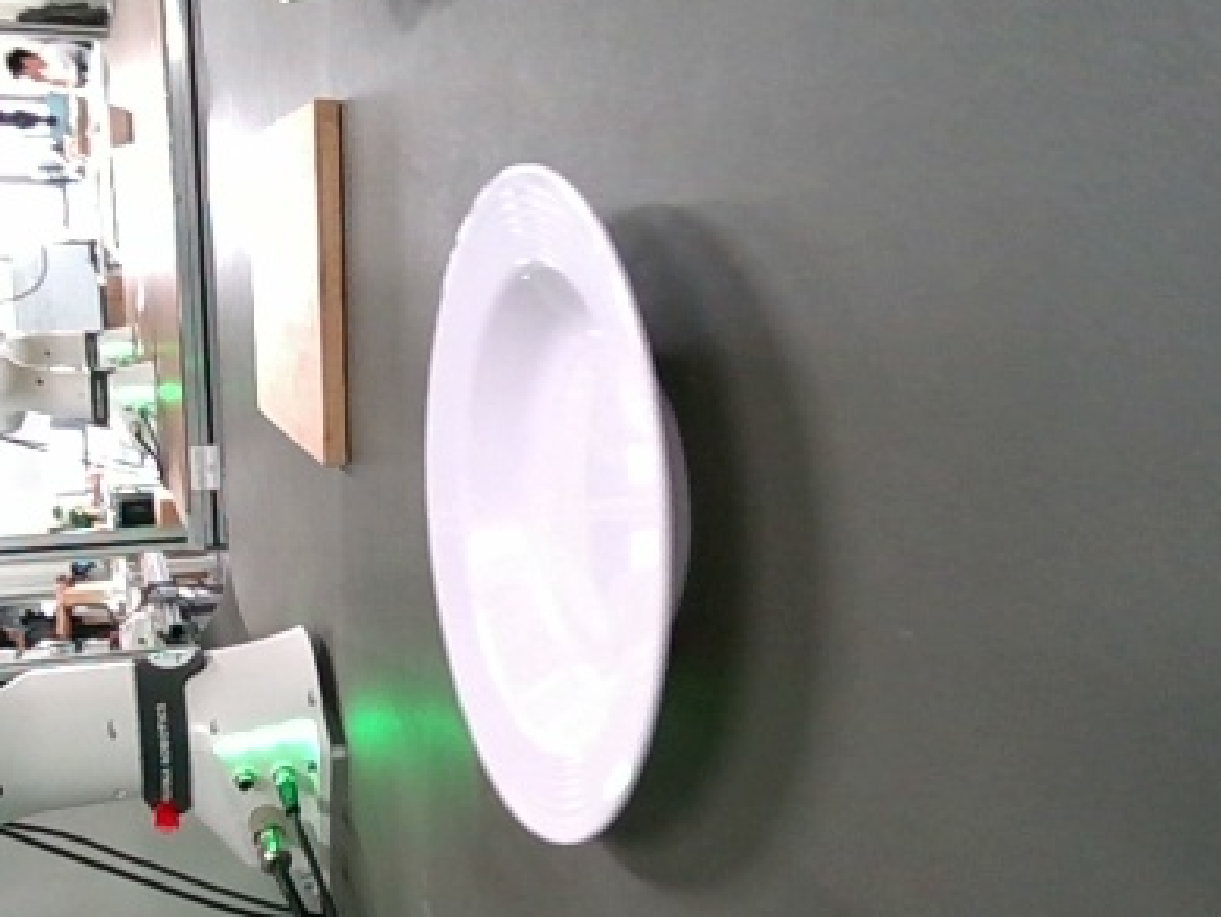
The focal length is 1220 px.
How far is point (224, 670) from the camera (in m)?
0.956
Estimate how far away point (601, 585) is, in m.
0.401
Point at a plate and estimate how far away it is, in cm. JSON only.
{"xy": [557, 478], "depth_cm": 43.1}
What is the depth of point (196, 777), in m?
0.935
